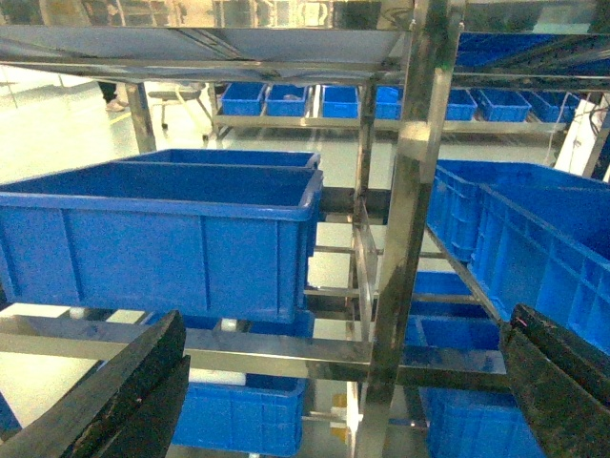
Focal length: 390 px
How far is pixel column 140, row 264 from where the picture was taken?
Roughly 52.6 centimetres from the viewpoint.

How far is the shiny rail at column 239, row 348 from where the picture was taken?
Roughly 50.6 centimetres from the viewpoint.

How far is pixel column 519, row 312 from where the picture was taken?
Roughly 9.3 centimetres from the viewpoint.

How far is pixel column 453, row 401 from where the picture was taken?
Roughly 73.9 centimetres from the viewpoint.

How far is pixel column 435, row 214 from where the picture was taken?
Roughly 98.3 centimetres from the viewpoint.

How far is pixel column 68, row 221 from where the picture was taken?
Roughly 51.2 centimetres from the viewpoint.

